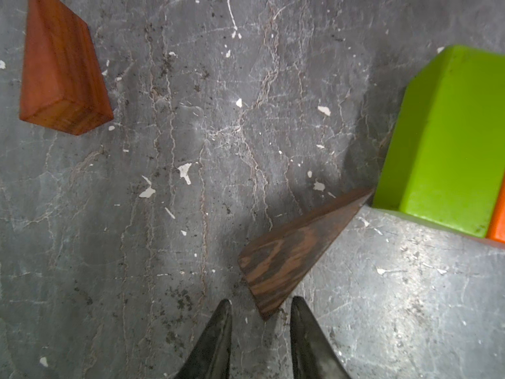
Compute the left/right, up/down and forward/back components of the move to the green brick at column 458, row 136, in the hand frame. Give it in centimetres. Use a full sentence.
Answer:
Measured from the fingertips in the gripper frame, the green brick at column 458, row 136 lies 7.0 cm right, 6.8 cm up and 1.5 cm forward.
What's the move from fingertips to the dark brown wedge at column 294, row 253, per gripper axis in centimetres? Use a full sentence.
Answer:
The arm brings its fingertips to the dark brown wedge at column 294, row 253 by translating the gripper 1.2 cm right, 3.1 cm up and 0.1 cm forward.
